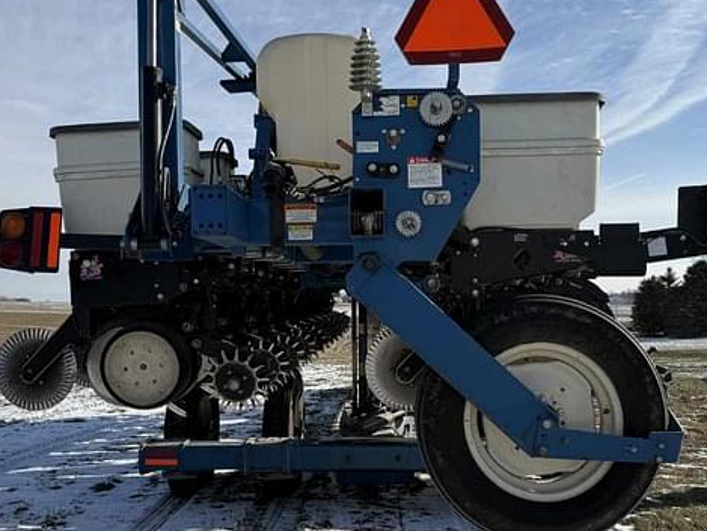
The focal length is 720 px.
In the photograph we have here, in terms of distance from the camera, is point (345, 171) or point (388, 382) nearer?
point (345, 171)

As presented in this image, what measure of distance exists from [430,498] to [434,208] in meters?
3.45

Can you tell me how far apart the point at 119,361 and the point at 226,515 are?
4.74 feet

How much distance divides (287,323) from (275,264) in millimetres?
855

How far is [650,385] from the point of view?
2.48 metres

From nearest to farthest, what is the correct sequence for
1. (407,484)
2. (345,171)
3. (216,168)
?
1. (345,171)
2. (216,168)
3. (407,484)

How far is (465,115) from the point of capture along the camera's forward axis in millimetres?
2667

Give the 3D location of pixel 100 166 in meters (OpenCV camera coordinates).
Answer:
(-1.45, -0.57, 4.21)

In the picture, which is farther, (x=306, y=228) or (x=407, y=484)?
(x=407, y=484)

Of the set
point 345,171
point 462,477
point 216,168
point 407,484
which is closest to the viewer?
point 462,477

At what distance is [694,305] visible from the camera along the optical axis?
132ft

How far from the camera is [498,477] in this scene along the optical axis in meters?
2.56

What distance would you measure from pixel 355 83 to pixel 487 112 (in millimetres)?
605

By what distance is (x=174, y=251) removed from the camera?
397 cm

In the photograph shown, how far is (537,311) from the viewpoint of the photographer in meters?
2.54

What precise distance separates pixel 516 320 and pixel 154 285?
8.78ft

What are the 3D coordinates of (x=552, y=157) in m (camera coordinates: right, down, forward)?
(0.85, -0.46, 3.08)

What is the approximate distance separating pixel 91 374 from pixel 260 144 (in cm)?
187

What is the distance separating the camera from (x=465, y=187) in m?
2.67

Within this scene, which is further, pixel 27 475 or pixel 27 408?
pixel 27 475

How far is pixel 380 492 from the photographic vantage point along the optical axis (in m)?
5.68

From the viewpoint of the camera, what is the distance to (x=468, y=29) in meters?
2.68

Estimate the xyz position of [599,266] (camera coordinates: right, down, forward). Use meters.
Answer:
(1.10, 0.00, 3.21)
